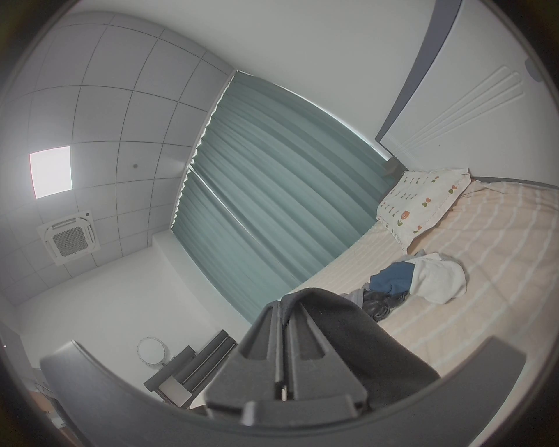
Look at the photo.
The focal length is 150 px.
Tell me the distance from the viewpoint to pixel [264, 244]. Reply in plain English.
Maybe 1.99 m.
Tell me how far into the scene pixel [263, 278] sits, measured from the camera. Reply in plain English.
I'd estimate 2.15 m.
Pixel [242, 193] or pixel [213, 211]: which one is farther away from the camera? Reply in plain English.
That would be pixel [213, 211].
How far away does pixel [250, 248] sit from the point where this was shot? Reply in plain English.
2.11 m.
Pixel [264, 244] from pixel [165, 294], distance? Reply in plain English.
Around 2.29 m, point to point.
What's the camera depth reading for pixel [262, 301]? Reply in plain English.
Roughly 2.28 m from the viewpoint.
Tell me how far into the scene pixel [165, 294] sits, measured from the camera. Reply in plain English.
Somewhere near 2.32 m.
